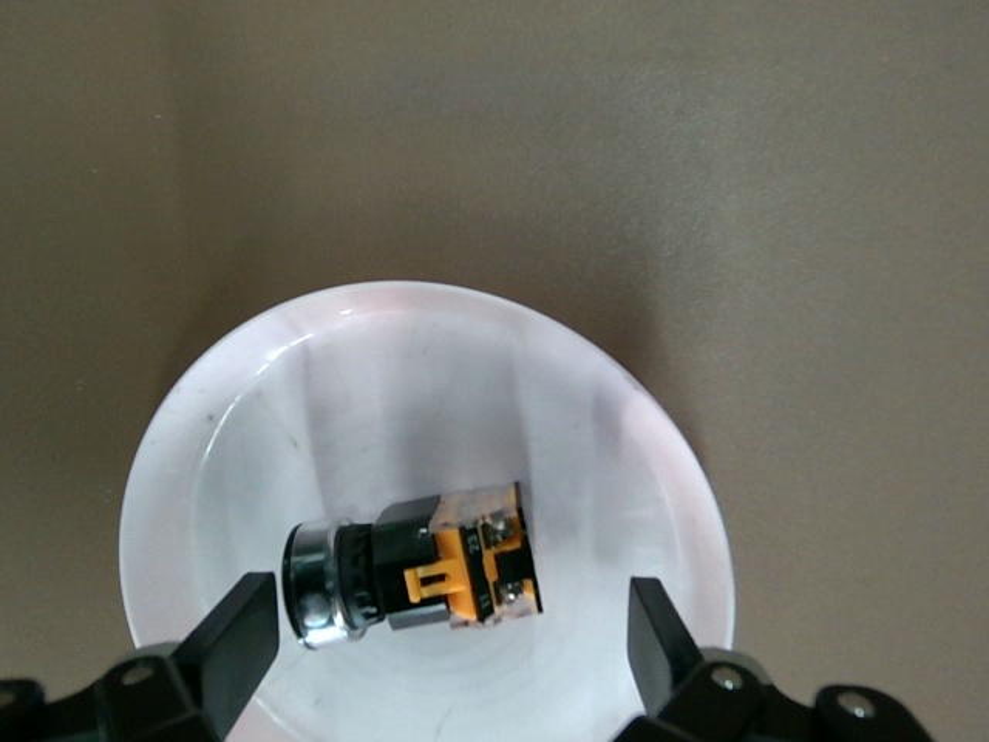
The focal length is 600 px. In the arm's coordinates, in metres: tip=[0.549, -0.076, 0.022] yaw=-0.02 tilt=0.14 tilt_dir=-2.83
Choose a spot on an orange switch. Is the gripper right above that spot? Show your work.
Orange switch: pixel (418, 572)
Spot straight below the gripper: (458, 591)
Gap right in the image ≈ -0.007 m
Gap up in the image ≈ 0.012 m
Image right, in the arm's axes = (cos(yaw), sin(yaw)) = (cos(-0.02), sin(-0.02)) = (1.000, -0.020)
Image up, in the arm's axes = (-sin(yaw), cos(yaw)) = (0.020, 1.000)
Move = gap right * image right + gap up * image up = -0.007 * (1.000, -0.020) + 0.012 * (0.020, 1.000) = (-0.007, 0.012) m
New position = tip + move = (0.549, -0.076) + (-0.007, 0.012) = (0.542, -0.064) m
Distance to move = sqrt((-0.007)^2 + 0.012^2) = 0.014 m
Lined up (within 0.02 m)? 0.014 < 0.02, so yes
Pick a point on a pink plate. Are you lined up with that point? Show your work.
Pink plate: pixel (249, 432)
Spot straight below the gripper: (458, 591)
Gap right in the image ≈ -0.070 m
Gap up in the image ≈ 0.038 m
Image right, in the arm's axes = (cos(yaw), sin(yaw)) = (cos(-0.02), sin(-0.02)) = (1.000, -0.020)
Image up, in the arm's axes = (-sin(yaw), cos(yaw)) = (0.020, 1.000)
Move = gap right * image right + gap up * image up = -0.070 * (1.000, -0.020) + 0.038 * (0.020, 1.000) = (-0.069, 0.039) m
New position = tip + move = (0.549, -0.076) + (-0.069, 0.039) = (0.480, -0.037) m
Distance to move = sqrt((-0.069)^2 + 0.039^2) = 0.079 m
Lined up (within 0.02 m)? 0.079 >= 0.02, so no
